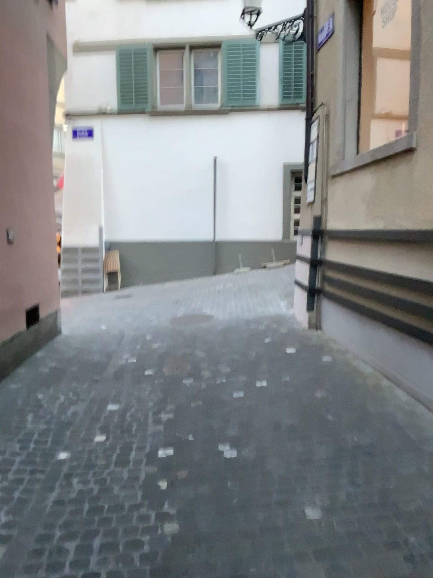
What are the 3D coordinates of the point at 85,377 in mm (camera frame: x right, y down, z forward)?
(-1298, 942, 4820)

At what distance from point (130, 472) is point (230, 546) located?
944 millimetres

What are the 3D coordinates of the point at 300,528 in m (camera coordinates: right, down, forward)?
(0.41, 1.18, 2.32)

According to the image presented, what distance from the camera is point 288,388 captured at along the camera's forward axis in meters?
4.27

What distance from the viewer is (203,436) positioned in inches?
135

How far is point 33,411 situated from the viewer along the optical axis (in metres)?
3.96

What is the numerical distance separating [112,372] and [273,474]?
2552 millimetres

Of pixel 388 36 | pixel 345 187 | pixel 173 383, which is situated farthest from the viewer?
pixel 345 187

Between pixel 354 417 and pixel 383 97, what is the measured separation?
262cm

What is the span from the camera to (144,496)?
2674 mm

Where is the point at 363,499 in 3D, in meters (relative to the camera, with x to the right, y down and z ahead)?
(0.77, 1.14, 2.54)

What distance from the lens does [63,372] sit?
16.3 feet

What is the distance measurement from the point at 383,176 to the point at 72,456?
328 cm

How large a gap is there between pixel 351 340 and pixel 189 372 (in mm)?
1692

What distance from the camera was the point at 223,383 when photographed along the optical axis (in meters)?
4.51

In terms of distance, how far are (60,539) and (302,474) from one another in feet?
4.42

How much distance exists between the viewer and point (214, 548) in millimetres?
2213

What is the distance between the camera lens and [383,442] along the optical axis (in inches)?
124

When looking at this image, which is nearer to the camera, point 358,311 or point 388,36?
point 388,36

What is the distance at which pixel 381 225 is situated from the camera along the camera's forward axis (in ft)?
13.6

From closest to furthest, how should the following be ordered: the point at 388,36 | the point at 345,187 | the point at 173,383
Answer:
the point at 388,36, the point at 173,383, the point at 345,187
